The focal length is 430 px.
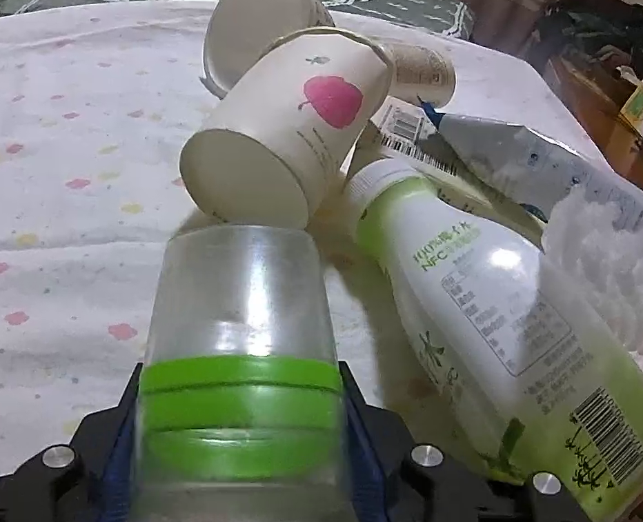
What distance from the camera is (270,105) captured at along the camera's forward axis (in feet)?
0.46

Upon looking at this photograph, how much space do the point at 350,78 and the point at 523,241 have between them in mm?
88

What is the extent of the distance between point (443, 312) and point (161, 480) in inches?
3.36

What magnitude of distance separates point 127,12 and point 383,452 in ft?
1.24

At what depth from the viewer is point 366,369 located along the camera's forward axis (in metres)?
0.14

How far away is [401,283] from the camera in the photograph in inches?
5.37

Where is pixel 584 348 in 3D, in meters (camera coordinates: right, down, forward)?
(0.067, 0.021, 0.091)

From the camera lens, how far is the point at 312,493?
0.07 metres

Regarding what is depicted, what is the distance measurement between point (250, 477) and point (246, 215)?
104 millimetres

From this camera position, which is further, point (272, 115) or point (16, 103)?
point (16, 103)

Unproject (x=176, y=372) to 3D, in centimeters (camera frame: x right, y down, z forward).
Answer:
(-3.0, 2.4, 8.5)

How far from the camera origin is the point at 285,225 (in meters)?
0.15

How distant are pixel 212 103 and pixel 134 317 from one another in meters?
0.16

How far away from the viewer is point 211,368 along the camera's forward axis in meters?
0.09

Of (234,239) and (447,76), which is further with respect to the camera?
(447,76)

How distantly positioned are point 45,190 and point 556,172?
0.731ft

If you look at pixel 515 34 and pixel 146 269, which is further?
pixel 515 34

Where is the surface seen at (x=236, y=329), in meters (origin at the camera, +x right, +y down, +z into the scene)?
(-0.019, 0.015, 0.093)

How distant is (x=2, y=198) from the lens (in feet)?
0.50

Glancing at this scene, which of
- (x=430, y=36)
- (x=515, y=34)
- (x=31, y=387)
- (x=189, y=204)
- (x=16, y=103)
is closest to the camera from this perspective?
(x=31, y=387)

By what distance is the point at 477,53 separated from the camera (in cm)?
40.6

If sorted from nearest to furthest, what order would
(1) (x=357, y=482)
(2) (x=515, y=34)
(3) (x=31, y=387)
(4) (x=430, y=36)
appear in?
(1) (x=357, y=482), (3) (x=31, y=387), (4) (x=430, y=36), (2) (x=515, y=34)

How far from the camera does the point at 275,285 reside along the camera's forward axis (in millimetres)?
104
